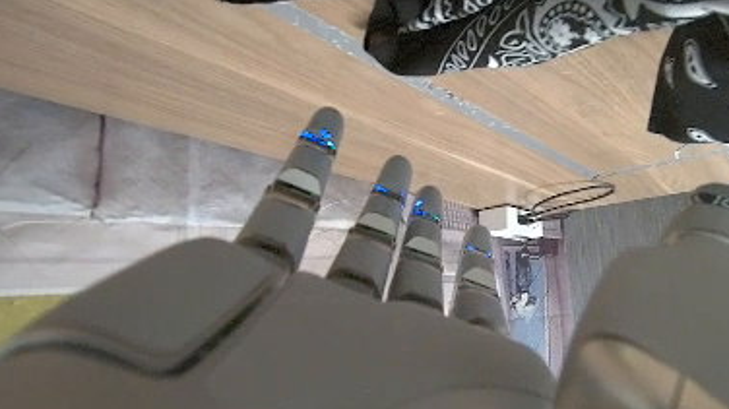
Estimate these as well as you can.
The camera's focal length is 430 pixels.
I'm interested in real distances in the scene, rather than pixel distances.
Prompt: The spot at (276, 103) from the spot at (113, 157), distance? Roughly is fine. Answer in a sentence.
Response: The actual distance between the spot at (276, 103) and the spot at (113, 157) is close to 171 millimeters.

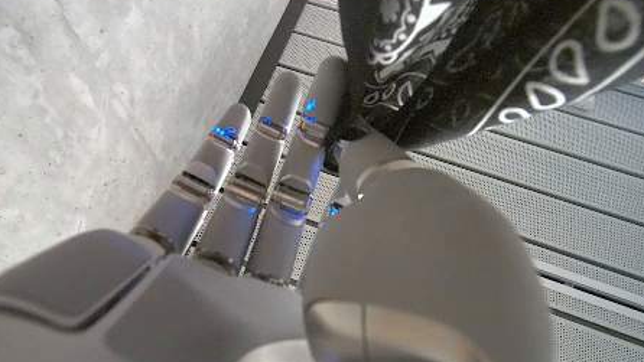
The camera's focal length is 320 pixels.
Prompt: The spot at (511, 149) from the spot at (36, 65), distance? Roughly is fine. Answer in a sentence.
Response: The actual distance between the spot at (511, 149) and the spot at (36, 65) is close to 1439 millimeters.

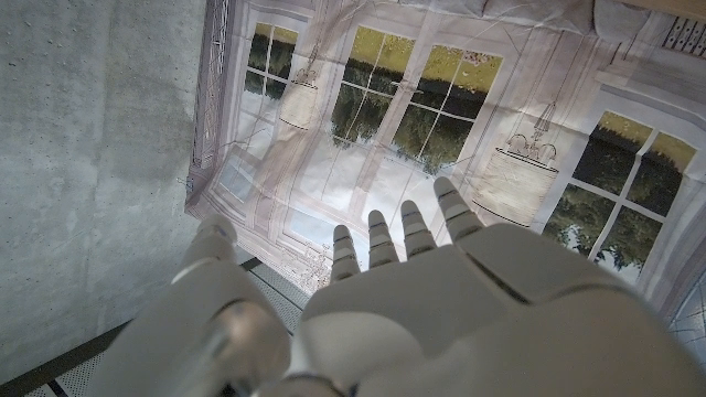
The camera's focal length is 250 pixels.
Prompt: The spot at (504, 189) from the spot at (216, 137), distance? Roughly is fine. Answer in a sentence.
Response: The actual distance between the spot at (504, 189) and the spot at (216, 137) is close to 910 millimeters.

